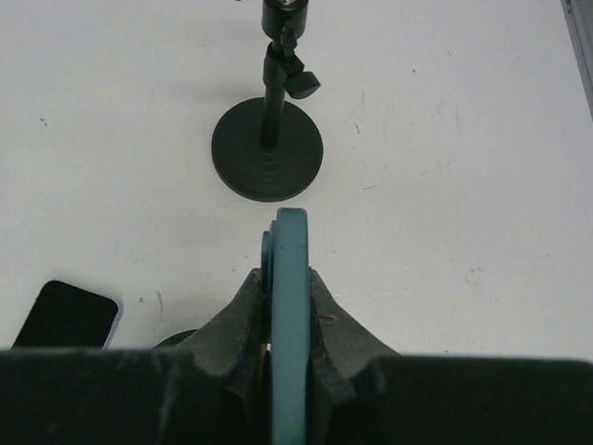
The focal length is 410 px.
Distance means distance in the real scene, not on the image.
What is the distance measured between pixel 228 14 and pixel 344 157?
0.712ft

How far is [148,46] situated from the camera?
44.7 centimetres

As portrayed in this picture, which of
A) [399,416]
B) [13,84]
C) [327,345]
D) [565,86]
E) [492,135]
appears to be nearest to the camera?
[399,416]

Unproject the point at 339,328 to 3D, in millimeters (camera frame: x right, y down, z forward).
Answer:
(10, 24, 94)

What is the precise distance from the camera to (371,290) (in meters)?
0.40

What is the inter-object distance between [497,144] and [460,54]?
0.402ft

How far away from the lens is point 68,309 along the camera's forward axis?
34.7cm

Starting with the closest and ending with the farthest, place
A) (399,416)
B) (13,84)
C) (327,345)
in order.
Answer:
(399,416) → (327,345) → (13,84)

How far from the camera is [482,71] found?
1.627 feet

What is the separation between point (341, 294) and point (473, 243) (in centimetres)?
15.0

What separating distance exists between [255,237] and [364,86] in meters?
0.22

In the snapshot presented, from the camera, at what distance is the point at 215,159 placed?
1.334 ft

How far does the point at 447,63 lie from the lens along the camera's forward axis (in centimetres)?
49.3

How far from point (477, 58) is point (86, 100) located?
17.66 inches

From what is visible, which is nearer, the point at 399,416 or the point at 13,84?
the point at 399,416

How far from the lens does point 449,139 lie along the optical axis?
1.508ft

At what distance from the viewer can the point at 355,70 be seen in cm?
47.3

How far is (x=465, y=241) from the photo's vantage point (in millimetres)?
423

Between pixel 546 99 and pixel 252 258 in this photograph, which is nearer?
pixel 252 258

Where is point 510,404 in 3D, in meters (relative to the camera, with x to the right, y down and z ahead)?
(0.017, 0.014, 0.032)

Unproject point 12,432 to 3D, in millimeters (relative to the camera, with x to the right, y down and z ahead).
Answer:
(-22, 16, 31)

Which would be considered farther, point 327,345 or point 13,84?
point 13,84
